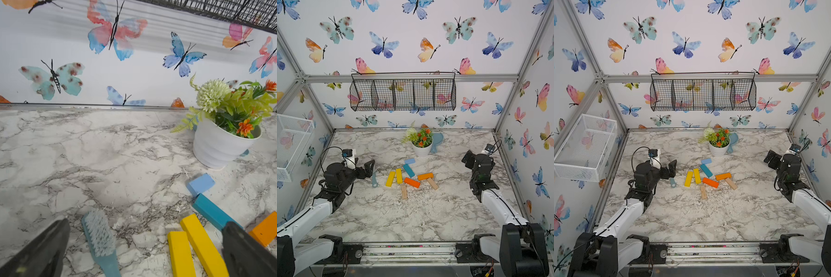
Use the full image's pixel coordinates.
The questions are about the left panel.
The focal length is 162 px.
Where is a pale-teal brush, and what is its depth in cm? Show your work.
Pixel: (100, 236)
Opposite edges: (89, 248), (116, 240)
Size in the image = √((116 − 89)² + (248 − 240)²) = 28 px
Actual size ≈ 4.0 cm
Distance from the camera = focal length × actual size ÷ size in the image = 162 × 4.0 ÷ 28 = 23.1 cm
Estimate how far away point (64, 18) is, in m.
0.340
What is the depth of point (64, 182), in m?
0.303
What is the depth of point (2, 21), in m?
0.318
